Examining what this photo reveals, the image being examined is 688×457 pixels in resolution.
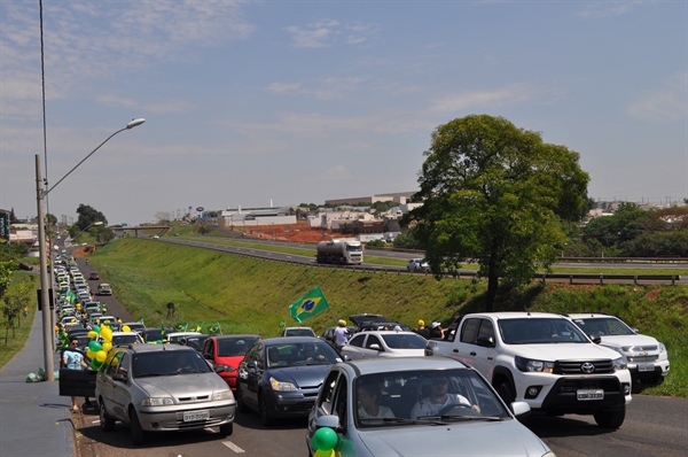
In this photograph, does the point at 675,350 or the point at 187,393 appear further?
the point at 675,350

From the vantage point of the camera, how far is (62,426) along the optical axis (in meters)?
14.0

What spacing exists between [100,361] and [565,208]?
31.2 m

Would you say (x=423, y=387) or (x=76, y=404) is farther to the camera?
(x=76, y=404)

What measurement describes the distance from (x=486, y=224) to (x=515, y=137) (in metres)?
4.90

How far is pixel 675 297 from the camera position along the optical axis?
32.8 metres

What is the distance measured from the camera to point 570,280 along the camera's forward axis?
40531mm

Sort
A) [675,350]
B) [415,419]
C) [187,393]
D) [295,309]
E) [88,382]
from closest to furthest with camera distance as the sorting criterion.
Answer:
[415,419] → [187,393] → [88,382] → [675,350] → [295,309]

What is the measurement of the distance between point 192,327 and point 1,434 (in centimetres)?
4684

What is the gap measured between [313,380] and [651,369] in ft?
26.4

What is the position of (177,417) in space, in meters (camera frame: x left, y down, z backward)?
(2.68, 3.02, -12.13)

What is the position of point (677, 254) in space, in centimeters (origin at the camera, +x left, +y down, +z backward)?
(-2960, 229, -6725)

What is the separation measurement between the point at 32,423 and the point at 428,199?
93.7 feet

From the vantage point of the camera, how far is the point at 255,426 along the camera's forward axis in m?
14.0

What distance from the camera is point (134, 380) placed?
12.9 meters

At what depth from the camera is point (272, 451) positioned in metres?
11.4

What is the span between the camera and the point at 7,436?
1307cm

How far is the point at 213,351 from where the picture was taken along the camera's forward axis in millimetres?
18156

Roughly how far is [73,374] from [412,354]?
7.81 metres

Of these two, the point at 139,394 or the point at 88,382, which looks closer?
the point at 139,394

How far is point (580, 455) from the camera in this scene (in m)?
9.93

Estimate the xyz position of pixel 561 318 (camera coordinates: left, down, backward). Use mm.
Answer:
(-3565, 1477, -12414)

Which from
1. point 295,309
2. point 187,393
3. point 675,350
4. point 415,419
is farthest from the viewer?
point 295,309
